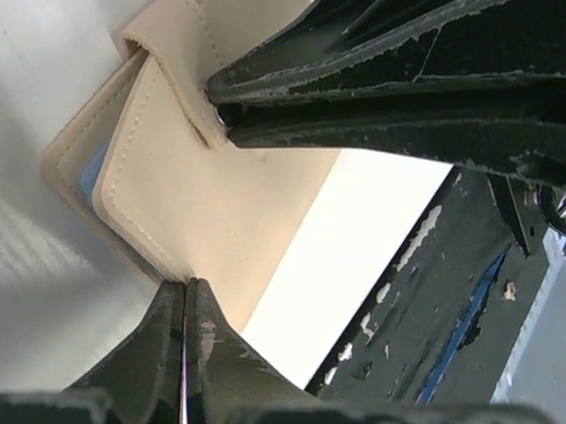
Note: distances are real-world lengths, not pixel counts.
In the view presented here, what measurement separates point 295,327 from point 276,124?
0.290 feet

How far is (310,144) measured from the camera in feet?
0.46

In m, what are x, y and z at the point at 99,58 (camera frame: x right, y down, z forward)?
(-0.049, -0.041, 0.144)

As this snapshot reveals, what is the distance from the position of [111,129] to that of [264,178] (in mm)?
51

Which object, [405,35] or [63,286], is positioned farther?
[63,286]

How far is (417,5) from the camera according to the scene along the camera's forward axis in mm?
113

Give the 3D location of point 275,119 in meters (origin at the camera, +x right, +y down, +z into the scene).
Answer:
(-0.003, -0.023, 0.143)

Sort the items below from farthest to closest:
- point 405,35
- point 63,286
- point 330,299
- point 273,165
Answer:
point 330,299 > point 273,165 > point 63,286 > point 405,35

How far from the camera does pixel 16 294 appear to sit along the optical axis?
0.13 m

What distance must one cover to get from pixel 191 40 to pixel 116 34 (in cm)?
2.1

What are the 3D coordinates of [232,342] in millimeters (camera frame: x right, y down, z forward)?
(-9, 23, 98)

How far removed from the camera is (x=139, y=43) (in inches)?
5.61

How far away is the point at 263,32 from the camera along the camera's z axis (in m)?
0.18

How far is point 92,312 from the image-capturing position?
141mm

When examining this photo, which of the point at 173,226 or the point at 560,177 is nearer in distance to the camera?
the point at 560,177

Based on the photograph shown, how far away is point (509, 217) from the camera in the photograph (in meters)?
0.33

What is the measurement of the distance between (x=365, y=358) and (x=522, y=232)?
15.0cm

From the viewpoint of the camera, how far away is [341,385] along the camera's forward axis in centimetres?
22.2

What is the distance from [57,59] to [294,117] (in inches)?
2.42

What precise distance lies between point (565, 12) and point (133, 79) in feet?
0.33

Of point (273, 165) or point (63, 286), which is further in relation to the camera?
point (273, 165)

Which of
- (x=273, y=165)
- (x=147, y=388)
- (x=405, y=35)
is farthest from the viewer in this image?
(x=273, y=165)

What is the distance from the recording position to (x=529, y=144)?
0.11 meters
